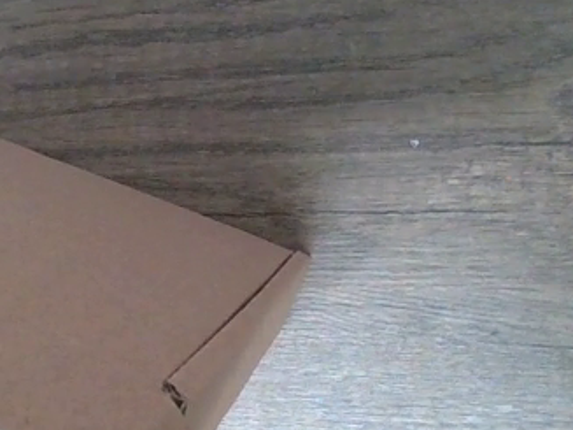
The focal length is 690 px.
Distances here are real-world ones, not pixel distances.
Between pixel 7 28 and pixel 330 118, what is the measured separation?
4.73 inches

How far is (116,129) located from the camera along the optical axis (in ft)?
0.78

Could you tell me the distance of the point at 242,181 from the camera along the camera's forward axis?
9.17 inches

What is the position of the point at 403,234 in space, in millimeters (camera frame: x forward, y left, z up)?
(226, -37, -7)

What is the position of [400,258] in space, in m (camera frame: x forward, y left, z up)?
(0.227, -0.036, -0.014)

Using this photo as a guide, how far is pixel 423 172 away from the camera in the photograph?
0.22m

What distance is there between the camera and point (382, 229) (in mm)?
227

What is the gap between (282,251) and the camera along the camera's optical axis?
22.4 centimetres

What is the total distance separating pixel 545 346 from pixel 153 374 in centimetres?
14.8

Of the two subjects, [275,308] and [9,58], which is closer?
[275,308]

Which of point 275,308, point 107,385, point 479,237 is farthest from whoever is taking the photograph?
point 479,237

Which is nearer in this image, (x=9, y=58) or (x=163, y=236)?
(x=163, y=236)

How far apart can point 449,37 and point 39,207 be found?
0.13 metres

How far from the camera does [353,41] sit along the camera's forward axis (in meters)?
0.22

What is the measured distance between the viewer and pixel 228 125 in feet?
0.76

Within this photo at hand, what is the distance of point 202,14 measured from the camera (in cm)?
23.1

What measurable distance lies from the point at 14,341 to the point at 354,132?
0.465ft

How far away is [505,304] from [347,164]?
0.07 meters

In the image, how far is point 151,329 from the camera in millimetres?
135

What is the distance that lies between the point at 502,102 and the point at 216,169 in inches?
3.56

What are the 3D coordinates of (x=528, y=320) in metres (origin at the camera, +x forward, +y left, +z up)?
(0.222, -0.074, -0.033)

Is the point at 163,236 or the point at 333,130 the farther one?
the point at 333,130

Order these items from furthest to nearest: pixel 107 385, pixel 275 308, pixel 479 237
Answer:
pixel 479 237
pixel 275 308
pixel 107 385
